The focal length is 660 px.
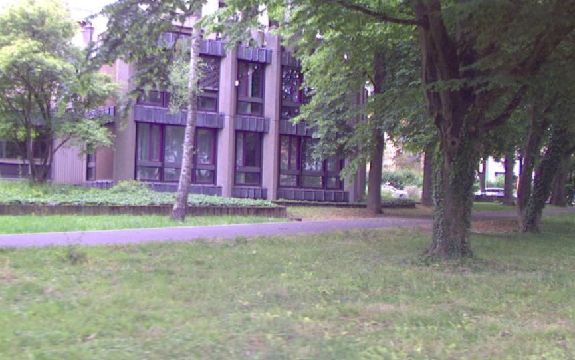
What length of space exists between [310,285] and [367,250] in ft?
19.0

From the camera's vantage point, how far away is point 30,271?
30.8 ft

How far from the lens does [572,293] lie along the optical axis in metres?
9.56

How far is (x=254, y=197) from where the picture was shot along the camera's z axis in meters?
28.8

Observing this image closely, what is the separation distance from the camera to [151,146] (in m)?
27.8

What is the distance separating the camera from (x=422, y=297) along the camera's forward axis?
29.3 ft

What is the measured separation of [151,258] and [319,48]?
8.42 meters

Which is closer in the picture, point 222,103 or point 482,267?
point 482,267

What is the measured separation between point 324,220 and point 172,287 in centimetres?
1361

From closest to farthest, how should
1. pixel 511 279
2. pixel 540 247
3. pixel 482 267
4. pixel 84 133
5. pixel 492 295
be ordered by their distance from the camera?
pixel 492 295 < pixel 511 279 < pixel 482 267 < pixel 540 247 < pixel 84 133

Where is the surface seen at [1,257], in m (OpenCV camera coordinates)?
(-4.75, 1.25, 10.40)

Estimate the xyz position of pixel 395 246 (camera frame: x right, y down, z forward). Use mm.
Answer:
(2466, 1524, 16287)

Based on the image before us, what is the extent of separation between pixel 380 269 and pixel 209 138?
19.2 metres

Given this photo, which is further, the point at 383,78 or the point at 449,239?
the point at 383,78

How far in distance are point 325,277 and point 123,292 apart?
3405mm

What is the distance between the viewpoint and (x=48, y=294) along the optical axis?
7.83 m

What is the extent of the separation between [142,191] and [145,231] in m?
7.72

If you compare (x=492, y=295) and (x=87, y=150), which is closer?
(x=492, y=295)

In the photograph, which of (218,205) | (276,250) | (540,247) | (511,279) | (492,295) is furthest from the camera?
(218,205)

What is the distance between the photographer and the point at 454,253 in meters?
13.0

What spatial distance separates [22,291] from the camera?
7838mm

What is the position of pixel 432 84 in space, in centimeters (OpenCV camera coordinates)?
(244, -159, 1203)

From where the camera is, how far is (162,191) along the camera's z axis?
27.9 m
